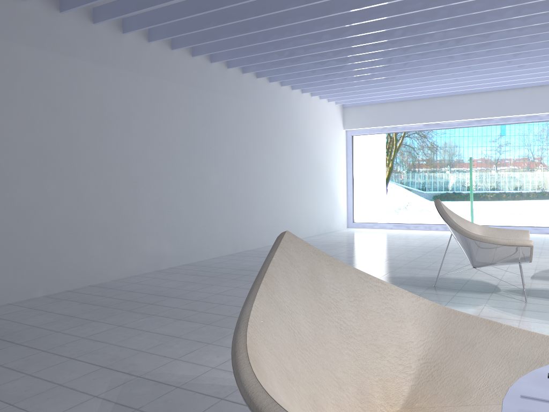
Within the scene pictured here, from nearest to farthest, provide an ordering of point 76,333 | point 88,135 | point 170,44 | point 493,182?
point 76,333 < point 88,135 < point 170,44 < point 493,182

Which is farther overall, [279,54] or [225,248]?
[225,248]

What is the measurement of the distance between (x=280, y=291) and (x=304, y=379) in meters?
0.24

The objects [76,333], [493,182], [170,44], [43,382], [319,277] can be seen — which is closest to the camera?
[319,277]

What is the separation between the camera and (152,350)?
2645 millimetres

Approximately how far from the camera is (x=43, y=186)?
160 inches

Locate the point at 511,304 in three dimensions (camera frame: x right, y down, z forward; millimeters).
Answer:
(1734, 719, 3474)

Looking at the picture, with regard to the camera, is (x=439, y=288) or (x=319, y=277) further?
(x=439, y=288)

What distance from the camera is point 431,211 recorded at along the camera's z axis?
1052cm

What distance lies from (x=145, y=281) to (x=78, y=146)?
1406mm

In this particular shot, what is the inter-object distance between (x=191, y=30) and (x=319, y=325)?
4107mm

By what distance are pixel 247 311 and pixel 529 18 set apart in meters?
4.91

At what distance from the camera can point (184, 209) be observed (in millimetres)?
5568

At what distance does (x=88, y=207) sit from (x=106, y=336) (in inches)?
73.3

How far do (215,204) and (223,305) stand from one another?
103 inches

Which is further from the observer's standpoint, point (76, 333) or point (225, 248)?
point (225, 248)

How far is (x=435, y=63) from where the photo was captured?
625cm

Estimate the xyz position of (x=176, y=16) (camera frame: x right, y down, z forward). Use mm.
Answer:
(-906, -1754, 4401)

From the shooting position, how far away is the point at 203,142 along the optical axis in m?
5.86

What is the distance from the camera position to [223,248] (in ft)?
20.4

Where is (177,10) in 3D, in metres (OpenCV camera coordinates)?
(-0.89, -1.81, 4.39)

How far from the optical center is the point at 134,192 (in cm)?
493

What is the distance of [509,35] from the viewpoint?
517cm
